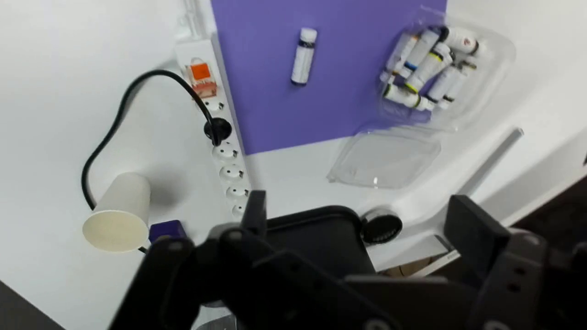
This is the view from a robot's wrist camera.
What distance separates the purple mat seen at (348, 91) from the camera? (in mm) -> 532 millimetres.
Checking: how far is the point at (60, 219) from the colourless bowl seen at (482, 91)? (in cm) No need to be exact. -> 75 centimetres.
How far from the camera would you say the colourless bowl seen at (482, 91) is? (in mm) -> 575 millimetres.
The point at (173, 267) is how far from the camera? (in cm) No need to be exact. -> 10 centimetres.
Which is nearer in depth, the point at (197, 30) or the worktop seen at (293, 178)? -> The point at (197, 30).
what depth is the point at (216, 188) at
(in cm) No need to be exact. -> 59 centimetres.
